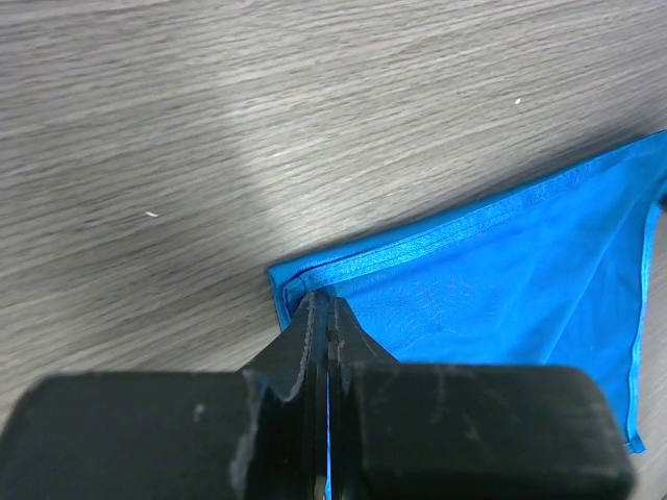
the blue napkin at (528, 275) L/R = right
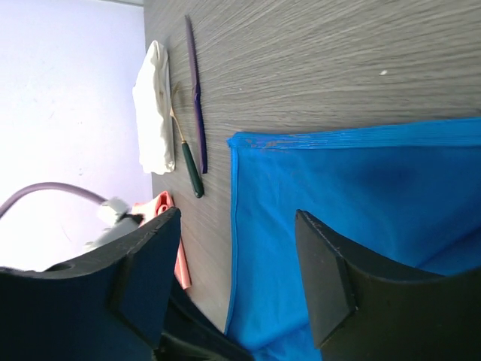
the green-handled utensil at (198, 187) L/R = left
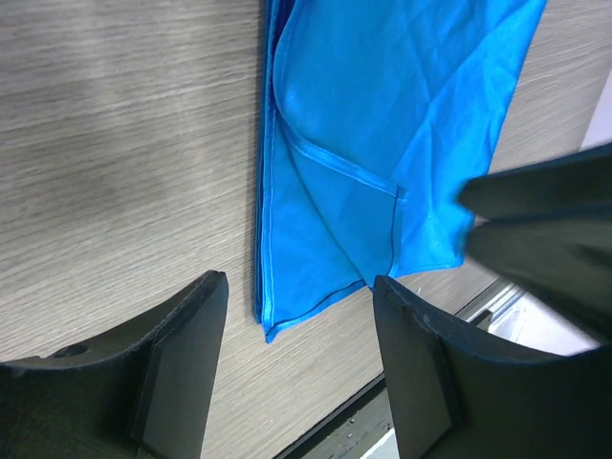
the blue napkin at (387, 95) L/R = right
